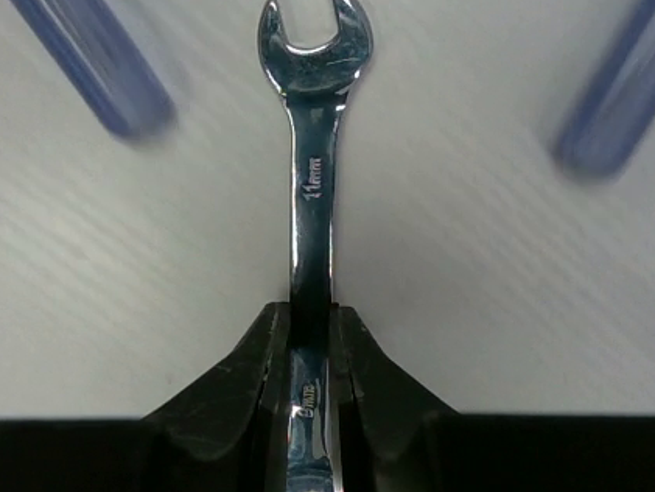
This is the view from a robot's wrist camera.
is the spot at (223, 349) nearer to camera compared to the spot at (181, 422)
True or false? False
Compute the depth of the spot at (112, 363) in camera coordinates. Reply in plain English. 15.3 cm or so.
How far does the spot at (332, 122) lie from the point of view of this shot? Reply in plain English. Somewhere near 13.4 cm.
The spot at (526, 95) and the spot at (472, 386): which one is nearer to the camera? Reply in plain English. The spot at (526, 95) is closer to the camera.
